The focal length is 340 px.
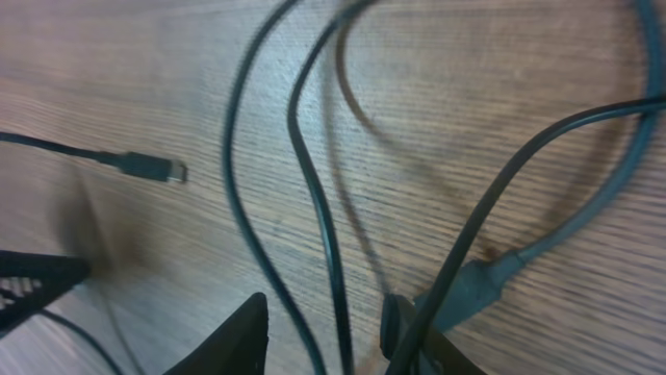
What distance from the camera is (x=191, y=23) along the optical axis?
0.177 meters

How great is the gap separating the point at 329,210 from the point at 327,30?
0.247 ft

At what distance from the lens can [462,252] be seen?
0.383 feet

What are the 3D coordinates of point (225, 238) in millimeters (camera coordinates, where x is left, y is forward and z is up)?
(53, 172, -26)

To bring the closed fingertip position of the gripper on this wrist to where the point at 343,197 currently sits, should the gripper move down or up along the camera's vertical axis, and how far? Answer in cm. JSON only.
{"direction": "up", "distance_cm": 3.0}

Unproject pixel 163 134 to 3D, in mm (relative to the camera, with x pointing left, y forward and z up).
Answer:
(94, 191, 29)

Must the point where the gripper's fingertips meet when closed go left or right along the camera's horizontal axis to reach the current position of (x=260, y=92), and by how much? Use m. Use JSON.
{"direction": "left", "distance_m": 0.032}

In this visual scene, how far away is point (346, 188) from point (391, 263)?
0.114 feet

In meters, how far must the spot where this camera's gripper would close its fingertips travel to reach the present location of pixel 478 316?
0.058

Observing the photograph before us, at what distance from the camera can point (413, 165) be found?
0.126 metres

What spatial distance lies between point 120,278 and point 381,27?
0.216 metres

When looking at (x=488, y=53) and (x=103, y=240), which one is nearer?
(x=488, y=53)

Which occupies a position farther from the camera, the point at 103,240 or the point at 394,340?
the point at 103,240

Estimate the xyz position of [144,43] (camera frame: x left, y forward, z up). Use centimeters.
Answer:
(10.9, 19.7, 8.4)

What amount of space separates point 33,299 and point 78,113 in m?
0.124

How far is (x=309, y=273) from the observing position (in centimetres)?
14.9

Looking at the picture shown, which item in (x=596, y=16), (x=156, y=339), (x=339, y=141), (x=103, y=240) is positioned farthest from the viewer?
(x=103, y=240)

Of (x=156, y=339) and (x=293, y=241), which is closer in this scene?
(x=293, y=241)

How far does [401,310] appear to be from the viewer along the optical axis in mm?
79

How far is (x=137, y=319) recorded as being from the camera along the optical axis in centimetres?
21.0

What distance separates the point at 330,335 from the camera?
14.5 cm

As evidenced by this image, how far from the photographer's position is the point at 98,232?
22.7 centimetres

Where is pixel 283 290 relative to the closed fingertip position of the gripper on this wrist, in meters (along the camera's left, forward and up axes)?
(0.021, 0.061, -0.013)

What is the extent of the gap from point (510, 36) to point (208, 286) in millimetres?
175

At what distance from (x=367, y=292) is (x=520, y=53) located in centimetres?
10.1

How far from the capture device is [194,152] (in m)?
0.180

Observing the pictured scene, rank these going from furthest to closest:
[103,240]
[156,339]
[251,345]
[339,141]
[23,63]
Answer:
1. [23,63]
2. [103,240]
3. [156,339]
4. [339,141]
5. [251,345]
